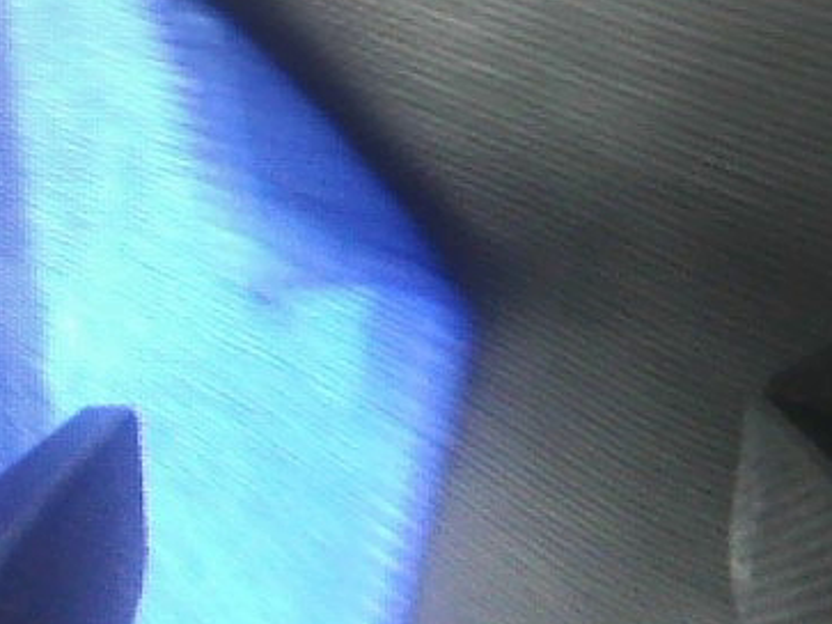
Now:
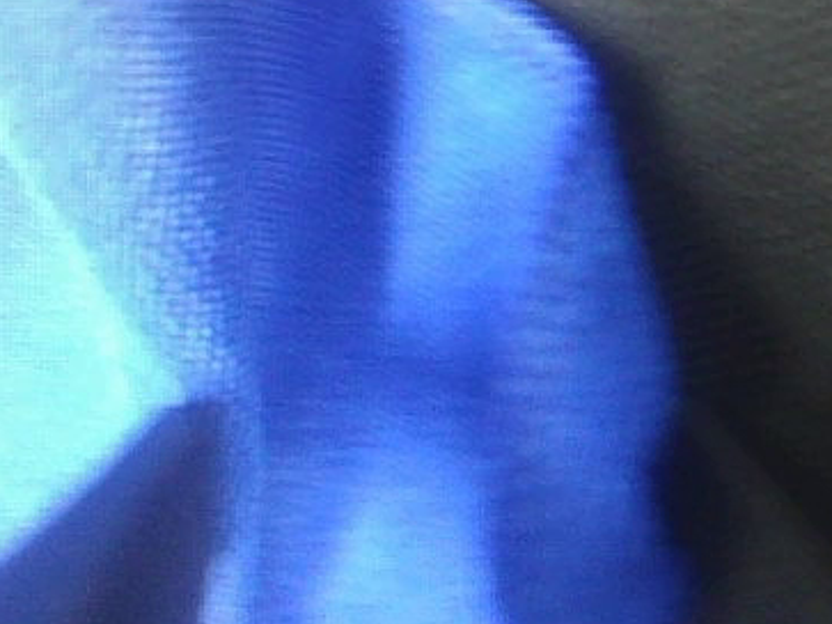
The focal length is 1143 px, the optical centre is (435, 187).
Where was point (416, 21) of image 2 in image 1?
out of view
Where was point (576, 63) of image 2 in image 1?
out of view
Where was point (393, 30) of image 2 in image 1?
out of view
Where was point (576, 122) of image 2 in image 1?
out of view
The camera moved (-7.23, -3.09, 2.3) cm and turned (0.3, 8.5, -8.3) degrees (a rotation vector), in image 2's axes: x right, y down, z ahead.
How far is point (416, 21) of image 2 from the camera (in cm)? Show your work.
Match in image 1: out of view, so can't triangulate
Estimated depth ≈ 12.0 cm
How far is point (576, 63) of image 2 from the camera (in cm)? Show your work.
Match in image 1: out of view, so can't triangulate
Estimated depth ≈ 11.8 cm
